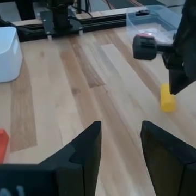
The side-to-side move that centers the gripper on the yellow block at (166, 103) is 11.4 cm right.
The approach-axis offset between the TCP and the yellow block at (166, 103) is 23.7 cm.
